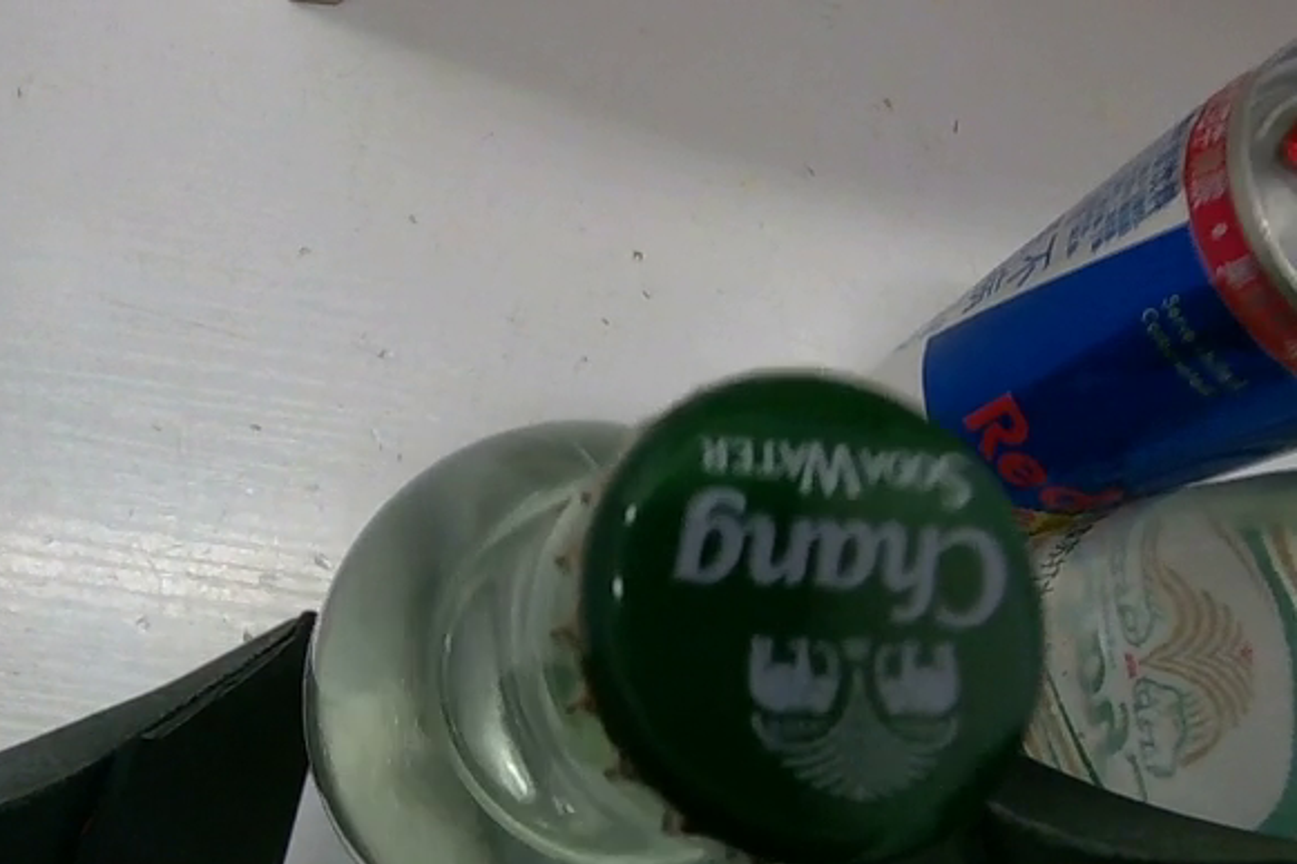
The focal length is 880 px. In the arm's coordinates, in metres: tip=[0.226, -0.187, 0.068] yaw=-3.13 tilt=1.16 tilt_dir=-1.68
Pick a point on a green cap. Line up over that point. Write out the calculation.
Green cap: pixel (806, 615)
Spot straight below the gripper: (544, 645)
Offset right in the picture: about -0.005 m (measured in the arm's xy plane; from this camera angle, the point appears right of the landing spot)
Offset up in the picture: about -0.012 m (measured in the arm's xy plane; from this camera angle, the point appears above the landing spot)
Picture right, in the arm's axes = (cos(yaw), sin(yaw)) = (cos(-3.13), sin(-3.13)) = (-1.000, -0.012)
Picture up, in the arm's axes = (-sin(yaw), cos(yaw)) = (0.012, -1.000)
Move = offset right * picture right + offset up * picture up = -0.005 * (-1.000, -0.012) + (-0.012) * (0.012, -1.000) = (0.005, 0.012) m
New position = tip + move = (0.226, -0.187) + (0.005, 0.012) = (0.231, -0.175) m
Length of the move = sqrt(0.005^2 + 0.012^2) = 0.013 m
Lined up before moving (within 0.02 m)? 0.013 < 0.02, so yes
